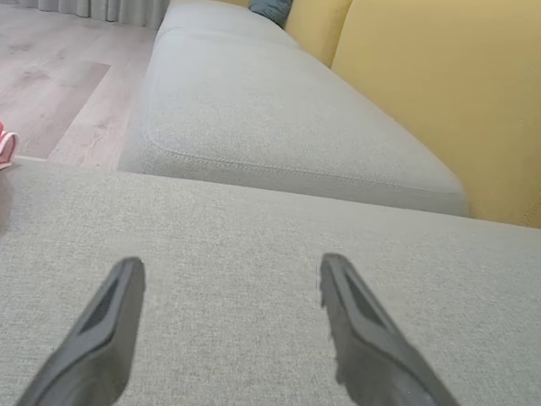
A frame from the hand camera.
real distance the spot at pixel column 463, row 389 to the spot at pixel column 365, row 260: 131 mm
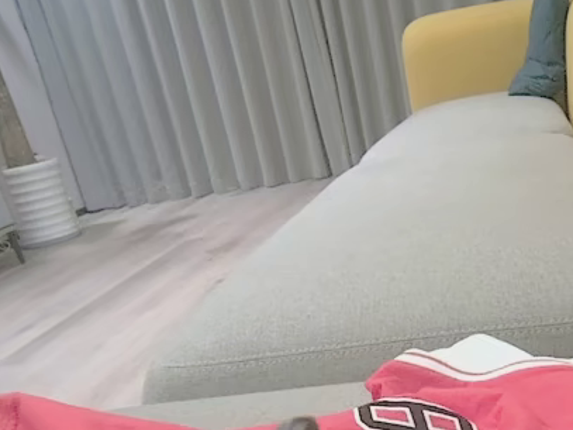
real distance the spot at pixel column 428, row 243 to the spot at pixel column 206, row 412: 390 mm
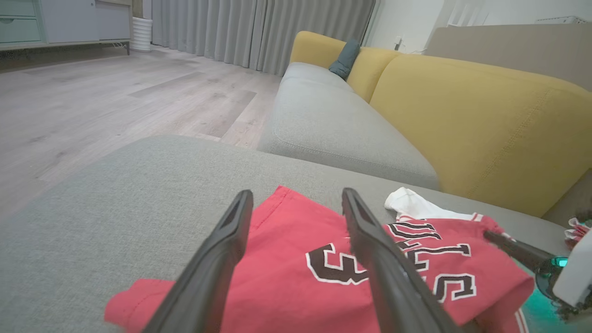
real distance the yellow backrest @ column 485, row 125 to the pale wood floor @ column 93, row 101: 1860 mm
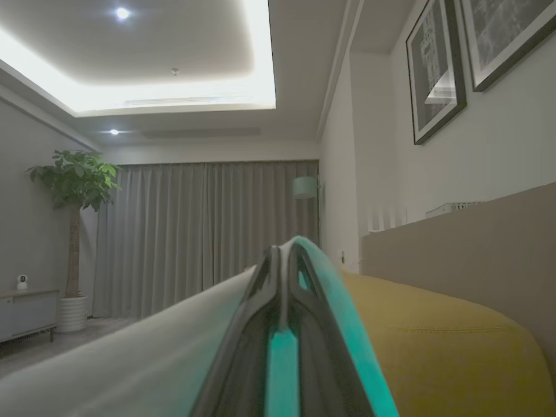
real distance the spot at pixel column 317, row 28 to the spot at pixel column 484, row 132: 1672 mm
